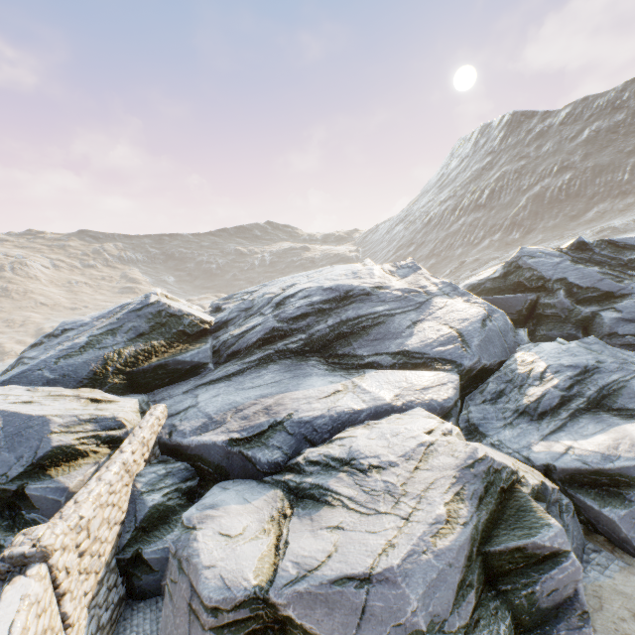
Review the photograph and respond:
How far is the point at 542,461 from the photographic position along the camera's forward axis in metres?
8.49

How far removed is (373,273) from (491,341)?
7339mm

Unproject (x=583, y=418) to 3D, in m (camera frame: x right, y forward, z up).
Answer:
(7.88, 9.39, -2.98)

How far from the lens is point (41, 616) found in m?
4.59

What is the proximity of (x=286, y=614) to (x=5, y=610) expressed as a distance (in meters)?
3.77

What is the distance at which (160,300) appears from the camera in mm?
15211

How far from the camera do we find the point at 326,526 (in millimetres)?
5699

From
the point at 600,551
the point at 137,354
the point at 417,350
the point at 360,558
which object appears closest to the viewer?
the point at 360,558

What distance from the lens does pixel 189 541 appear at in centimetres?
641

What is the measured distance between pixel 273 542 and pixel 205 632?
1.54 m

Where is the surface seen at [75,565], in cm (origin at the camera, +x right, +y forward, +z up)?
(-435, 571, -445)

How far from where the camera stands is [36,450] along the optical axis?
7902 mm

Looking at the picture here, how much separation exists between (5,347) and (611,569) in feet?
309

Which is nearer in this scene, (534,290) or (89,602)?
(89,602)

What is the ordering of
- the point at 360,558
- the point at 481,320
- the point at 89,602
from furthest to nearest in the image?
the point at 481,320 > the point at 89,602 > the point at 360,558

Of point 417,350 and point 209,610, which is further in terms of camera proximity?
point 417,350

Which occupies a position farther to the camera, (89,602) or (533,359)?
(533,359)

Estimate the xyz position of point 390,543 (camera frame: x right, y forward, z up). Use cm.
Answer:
(111, 482, -343)

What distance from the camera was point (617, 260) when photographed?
52.6ft

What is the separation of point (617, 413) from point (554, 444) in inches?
95.0

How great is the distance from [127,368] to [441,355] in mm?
12536

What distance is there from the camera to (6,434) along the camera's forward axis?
8055mm

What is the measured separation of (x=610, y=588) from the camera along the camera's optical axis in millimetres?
6609
